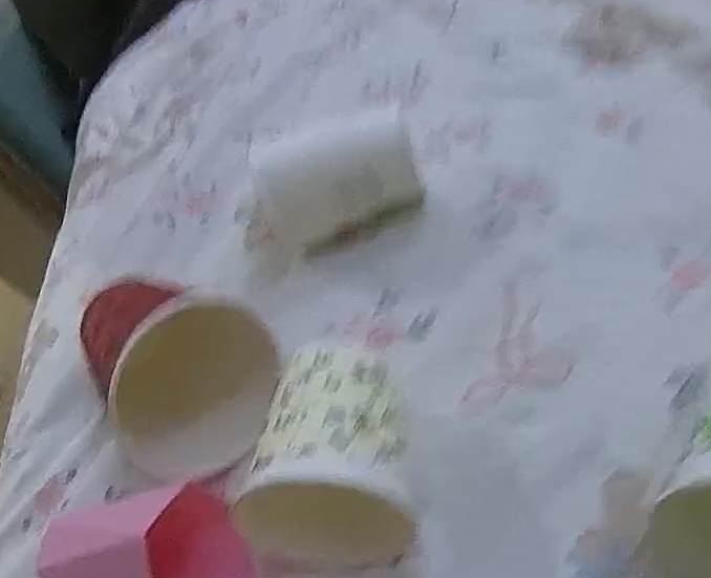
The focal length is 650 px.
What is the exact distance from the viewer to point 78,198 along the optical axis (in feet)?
1.778

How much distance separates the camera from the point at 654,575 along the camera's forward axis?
184 mm

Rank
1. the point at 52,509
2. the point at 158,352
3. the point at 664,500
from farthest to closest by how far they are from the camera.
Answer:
the point at 52,509 > the point at 158,352 > the point at 664,500

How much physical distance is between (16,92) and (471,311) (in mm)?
536

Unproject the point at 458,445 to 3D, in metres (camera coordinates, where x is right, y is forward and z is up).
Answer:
(0.042, 0.256, -0.064)

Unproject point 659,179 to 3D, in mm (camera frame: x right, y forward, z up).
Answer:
(147, 297, 61)

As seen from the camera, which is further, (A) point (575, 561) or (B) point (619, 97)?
(B) point (619, 97)

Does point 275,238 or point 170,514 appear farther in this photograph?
point 275,238

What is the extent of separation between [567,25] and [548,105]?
9.2 centimetres

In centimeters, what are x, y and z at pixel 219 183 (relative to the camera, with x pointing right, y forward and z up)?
(-9.8, 46.1, 8.0)

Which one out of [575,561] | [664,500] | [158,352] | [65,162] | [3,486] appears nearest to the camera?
[664,500]

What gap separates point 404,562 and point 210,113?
1.340 ft

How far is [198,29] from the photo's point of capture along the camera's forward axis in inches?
26.12

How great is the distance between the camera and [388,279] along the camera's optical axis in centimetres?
33.2

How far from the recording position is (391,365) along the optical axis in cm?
29.8

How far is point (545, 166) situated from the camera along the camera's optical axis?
13.21 inches

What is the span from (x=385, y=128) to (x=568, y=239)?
0.108 m

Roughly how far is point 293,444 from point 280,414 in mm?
19

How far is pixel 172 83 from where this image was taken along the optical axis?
0.601m

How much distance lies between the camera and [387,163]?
329 millimetres

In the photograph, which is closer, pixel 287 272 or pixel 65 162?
pixel 287 272

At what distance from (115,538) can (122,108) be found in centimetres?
49.3

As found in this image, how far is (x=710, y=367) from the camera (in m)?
0.227
